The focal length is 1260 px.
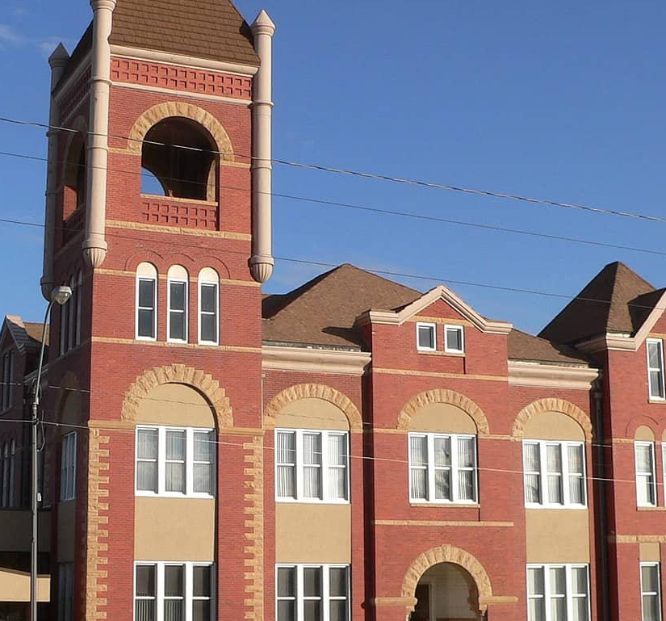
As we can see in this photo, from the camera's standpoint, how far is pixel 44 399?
42.3 m

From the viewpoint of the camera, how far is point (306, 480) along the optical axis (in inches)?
1597

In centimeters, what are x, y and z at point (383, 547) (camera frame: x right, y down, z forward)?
(161, 765, 4062)

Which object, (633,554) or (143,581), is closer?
(143,581)

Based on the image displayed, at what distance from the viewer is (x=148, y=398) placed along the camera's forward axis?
3791 cm

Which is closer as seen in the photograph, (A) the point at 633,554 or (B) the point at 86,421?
(B) the point at 86,421

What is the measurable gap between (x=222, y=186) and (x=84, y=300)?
222 inches

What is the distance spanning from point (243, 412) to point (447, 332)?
8295 millimetres

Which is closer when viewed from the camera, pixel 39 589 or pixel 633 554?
pixel 39 589

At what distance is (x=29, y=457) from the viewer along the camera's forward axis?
44874mm

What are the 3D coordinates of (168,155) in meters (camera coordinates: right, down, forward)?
(-5.84, -5.49, 44.46)

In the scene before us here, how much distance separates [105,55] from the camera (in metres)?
38.9

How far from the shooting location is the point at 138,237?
127 feet

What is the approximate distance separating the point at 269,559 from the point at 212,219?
10828 millimetres

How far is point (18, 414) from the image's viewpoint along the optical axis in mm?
47133

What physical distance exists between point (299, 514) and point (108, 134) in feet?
43.9

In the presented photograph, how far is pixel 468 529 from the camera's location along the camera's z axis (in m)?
42.2

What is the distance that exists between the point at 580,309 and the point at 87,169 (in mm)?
20748

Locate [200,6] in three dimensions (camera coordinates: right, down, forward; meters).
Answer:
(-4.35, -10.01, 41.21)

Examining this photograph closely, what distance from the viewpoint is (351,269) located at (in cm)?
4819

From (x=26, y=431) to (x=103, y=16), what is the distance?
51.0 feet
